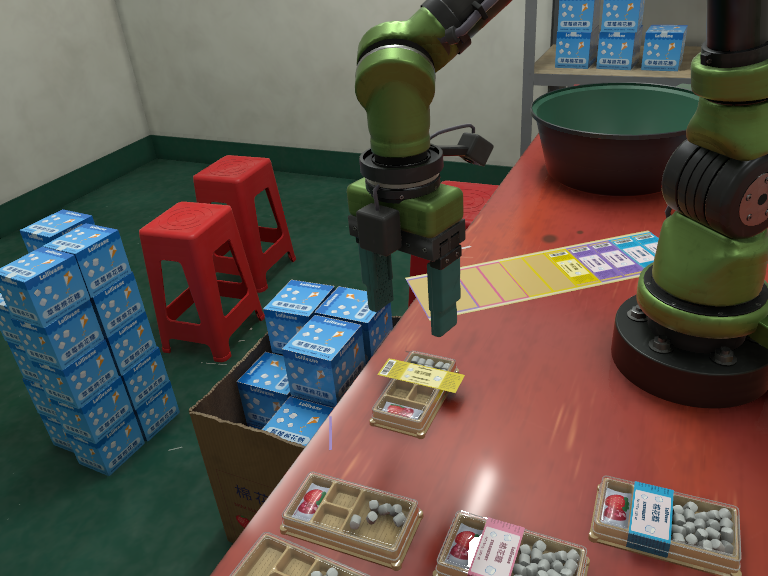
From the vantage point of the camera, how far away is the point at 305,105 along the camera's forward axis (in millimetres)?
3215

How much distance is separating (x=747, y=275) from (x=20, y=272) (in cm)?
137.8

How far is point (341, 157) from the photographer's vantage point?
327.0cm

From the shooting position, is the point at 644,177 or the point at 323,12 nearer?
the point at 644,177

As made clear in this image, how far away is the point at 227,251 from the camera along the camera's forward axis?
101.93 inches

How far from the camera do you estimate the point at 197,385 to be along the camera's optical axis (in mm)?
1984

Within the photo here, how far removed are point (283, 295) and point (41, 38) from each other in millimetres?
2388

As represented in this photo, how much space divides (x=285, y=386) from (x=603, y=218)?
0.72 meters

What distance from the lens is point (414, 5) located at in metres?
2.75

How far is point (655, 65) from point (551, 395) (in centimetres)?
178.3

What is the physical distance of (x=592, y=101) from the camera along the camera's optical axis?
1.31m

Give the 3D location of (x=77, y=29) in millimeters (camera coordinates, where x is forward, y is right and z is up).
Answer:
(3209, -1498, 1263)

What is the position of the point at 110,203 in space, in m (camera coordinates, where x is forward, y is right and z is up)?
(3.274, -1.364, 0.421)

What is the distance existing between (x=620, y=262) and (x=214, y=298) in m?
1.35

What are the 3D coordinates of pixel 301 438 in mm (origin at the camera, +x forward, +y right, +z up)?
(1248, -157, -286)

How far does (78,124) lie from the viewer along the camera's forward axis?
330.1cm

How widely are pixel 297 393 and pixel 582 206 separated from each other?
2.187 feet

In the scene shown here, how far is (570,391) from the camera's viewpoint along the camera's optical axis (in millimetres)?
724

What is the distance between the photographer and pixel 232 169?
2.33 metres

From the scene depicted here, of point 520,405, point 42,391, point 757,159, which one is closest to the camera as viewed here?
point 757,159

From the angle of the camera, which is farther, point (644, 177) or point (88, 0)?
point (88, 0)

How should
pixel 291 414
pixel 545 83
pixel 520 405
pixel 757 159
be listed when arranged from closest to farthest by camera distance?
1. pixel 757 159
2. pixel 520 405
3. pixel 291 414
4. pixel 545 83

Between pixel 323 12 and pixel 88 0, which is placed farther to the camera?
pixel 88 0
